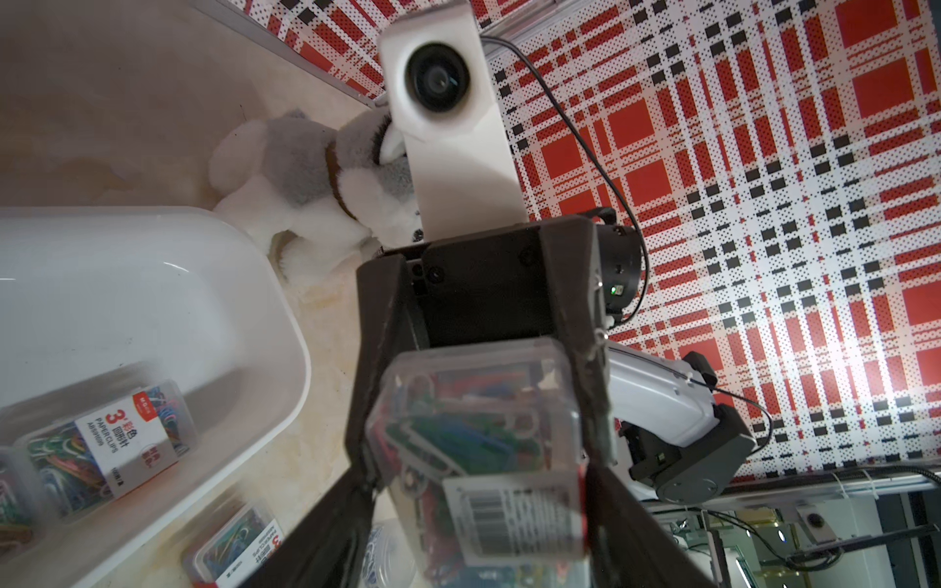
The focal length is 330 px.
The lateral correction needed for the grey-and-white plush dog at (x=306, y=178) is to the left.
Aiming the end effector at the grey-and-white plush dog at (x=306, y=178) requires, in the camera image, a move up.
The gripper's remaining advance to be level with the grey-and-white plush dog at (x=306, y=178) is 246 mm.
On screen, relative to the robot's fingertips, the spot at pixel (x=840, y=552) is lower.
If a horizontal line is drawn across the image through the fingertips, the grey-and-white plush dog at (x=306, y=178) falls above it.
